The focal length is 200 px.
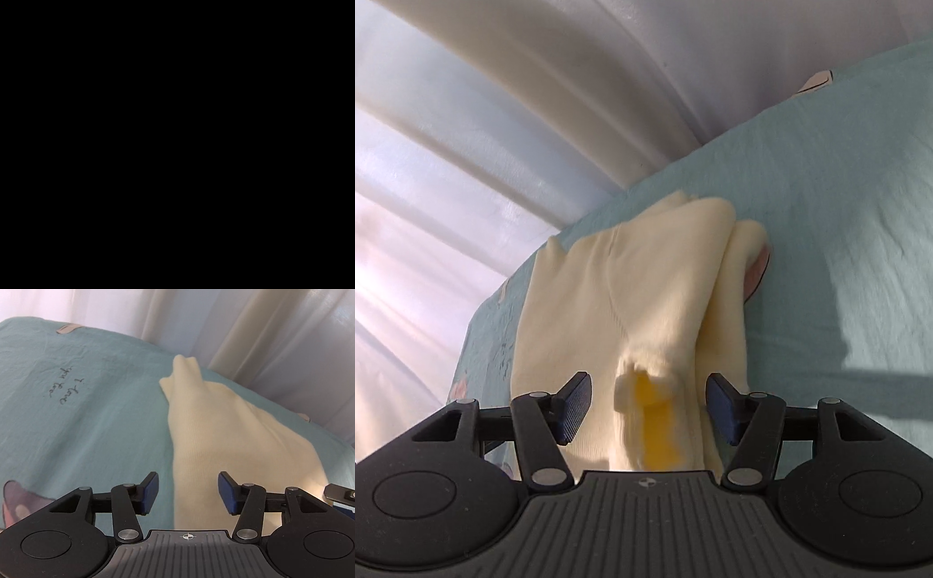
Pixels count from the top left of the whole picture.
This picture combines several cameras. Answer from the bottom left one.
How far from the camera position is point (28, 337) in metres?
0.300

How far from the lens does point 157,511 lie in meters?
0.192

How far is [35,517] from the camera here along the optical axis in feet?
0.200

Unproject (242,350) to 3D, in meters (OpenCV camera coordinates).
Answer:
(0.142, -0.180, 0.400)

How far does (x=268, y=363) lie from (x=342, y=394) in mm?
289

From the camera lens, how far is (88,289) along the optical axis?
1.107ft

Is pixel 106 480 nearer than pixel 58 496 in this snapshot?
No

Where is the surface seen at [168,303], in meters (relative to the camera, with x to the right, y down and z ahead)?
(-0.022, -0.271, 0.361)

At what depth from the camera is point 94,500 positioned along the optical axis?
0.293 ft

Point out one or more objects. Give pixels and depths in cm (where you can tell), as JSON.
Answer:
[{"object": "teal bedsheet", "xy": [79, 416], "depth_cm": 23.1}, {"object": "cream knitted garment", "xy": [213, 432]}]

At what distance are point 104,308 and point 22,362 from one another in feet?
0.749

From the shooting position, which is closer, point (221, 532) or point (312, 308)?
point (221, 532)

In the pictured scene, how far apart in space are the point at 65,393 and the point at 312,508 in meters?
0.289

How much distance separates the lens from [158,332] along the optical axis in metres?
0.412

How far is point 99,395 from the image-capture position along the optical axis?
10.46 inches

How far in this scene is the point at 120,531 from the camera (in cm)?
6.4

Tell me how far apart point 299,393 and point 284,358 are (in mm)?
130

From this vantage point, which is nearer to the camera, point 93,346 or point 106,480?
point 106,480
